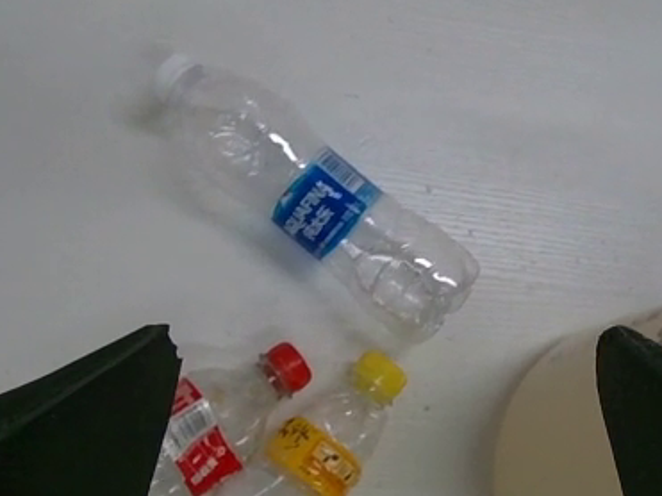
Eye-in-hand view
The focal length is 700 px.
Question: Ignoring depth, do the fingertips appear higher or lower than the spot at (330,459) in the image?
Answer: Higher

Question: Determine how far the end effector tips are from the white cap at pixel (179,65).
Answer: 321 millimeters

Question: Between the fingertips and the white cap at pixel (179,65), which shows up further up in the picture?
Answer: The white cap at pixel (179,65)

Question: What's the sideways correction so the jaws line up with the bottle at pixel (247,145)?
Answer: Left: 98 millimeters

